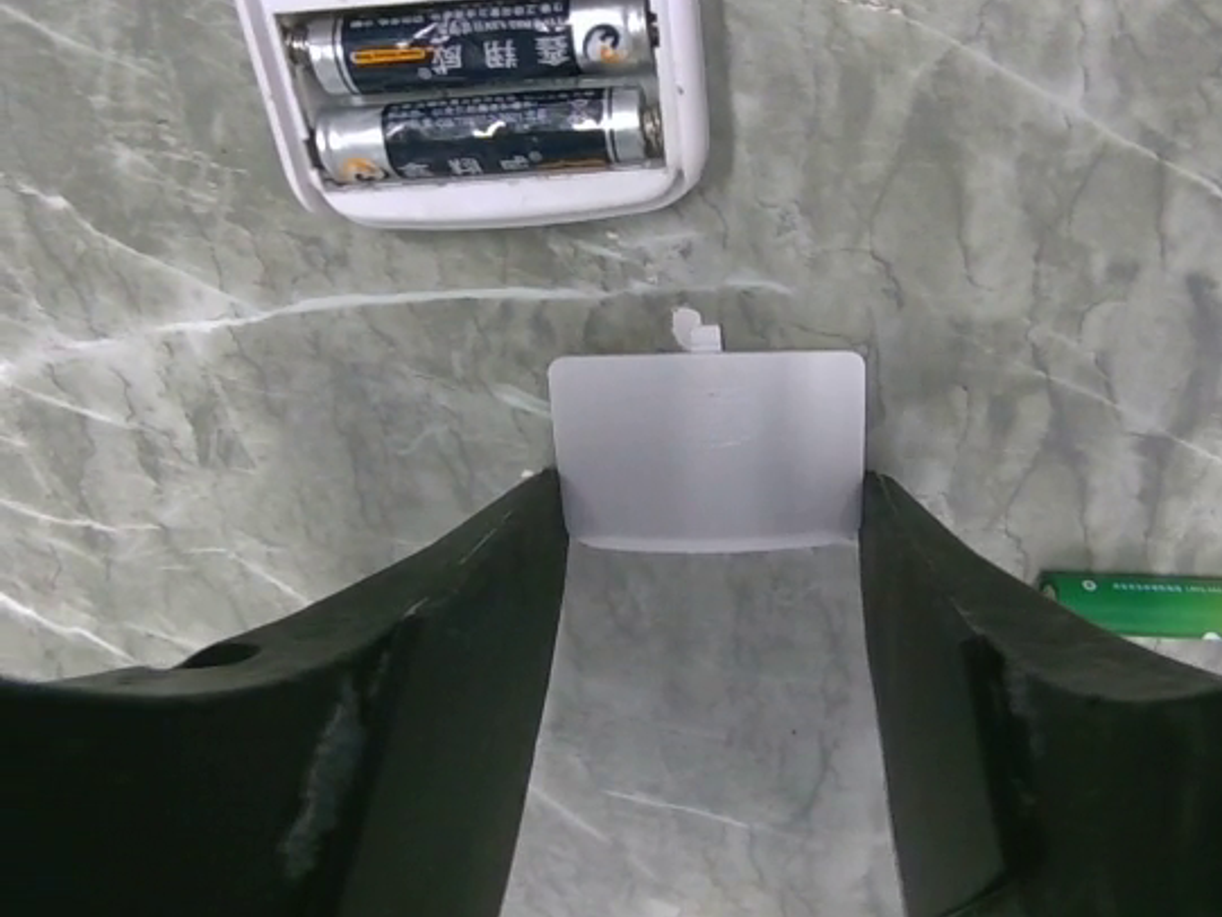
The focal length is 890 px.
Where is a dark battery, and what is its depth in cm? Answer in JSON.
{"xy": [590, 32], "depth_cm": 10.6}
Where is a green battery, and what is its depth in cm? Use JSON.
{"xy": [1141, 606], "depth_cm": 15.1}
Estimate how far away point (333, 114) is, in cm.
11.2
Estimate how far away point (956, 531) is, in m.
0.154
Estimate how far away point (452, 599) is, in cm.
9.1
